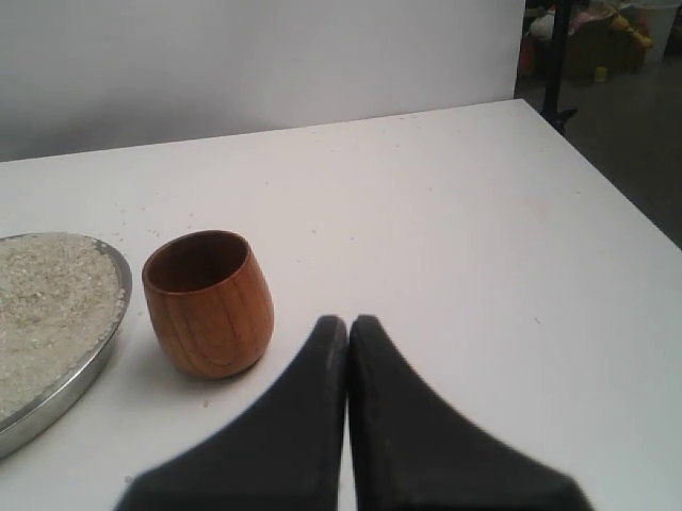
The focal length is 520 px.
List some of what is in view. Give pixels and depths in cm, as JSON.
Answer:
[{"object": "wooden cup", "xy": [210, 305], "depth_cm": 30.8}, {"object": "plate", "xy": [66, 396], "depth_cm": 32.6}]

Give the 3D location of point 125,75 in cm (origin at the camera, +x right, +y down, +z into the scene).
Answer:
(-27.9, -20.8, 68.7)

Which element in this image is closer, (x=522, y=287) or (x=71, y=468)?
(x=71, y=468)

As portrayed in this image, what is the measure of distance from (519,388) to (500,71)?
48.0cm

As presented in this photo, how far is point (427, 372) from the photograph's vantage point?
337 mm

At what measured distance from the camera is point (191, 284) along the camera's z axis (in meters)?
0.363

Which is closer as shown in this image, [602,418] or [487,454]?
[487,454]

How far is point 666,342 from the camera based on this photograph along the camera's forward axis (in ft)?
1.113

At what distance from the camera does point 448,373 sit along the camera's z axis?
1.099 ft

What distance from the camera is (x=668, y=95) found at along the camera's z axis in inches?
98.13

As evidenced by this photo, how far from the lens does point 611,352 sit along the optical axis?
1.106 ft

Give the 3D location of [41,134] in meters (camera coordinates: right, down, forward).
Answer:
(-0.413, -0.138, 0.732)

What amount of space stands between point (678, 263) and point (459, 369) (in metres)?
0.202

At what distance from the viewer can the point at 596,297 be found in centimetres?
37.9

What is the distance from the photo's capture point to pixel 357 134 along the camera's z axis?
65.8 cm

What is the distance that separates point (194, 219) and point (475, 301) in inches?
11.37

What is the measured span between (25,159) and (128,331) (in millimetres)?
490

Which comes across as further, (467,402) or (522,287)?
(522,287)
